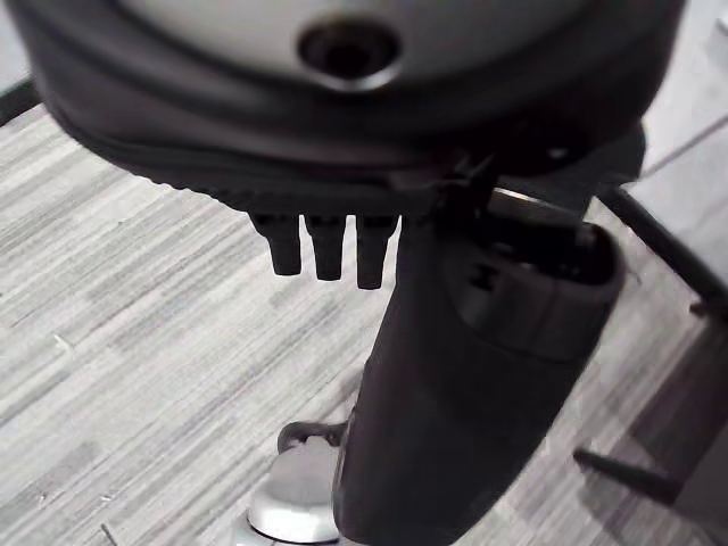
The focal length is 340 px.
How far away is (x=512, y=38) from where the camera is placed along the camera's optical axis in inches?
1.54

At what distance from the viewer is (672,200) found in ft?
2.10

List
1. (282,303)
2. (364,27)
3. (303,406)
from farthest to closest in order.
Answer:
(282,303) → (303,406) → (364,27)

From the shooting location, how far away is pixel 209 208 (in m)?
0.66

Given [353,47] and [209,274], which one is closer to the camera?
[353,47]

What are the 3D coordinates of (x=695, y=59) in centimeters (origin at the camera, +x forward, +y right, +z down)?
(48.2, 48.4, -32.9)

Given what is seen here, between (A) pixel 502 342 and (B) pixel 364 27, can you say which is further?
(A) pixel 502 342

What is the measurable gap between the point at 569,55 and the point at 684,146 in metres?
0.77

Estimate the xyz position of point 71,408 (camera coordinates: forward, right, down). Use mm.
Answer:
(548, -473, 200)

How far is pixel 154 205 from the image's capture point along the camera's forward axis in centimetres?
66.1

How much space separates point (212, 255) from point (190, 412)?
274 mm

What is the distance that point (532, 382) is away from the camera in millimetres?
72

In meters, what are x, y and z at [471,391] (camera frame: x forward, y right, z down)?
(0.077, 0.024, 0.024)

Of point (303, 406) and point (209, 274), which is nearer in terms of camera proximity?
point (303, 406)

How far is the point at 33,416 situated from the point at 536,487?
2.691 feet

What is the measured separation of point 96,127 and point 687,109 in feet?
2.55

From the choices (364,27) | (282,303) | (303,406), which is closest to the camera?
(364,27)

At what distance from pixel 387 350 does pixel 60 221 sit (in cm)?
80.9

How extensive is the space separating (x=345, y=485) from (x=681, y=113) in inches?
29.56

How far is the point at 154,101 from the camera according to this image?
48 millimetres

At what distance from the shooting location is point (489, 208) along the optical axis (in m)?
0.06

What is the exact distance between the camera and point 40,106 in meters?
0.71

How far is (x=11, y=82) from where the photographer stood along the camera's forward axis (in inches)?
25.40
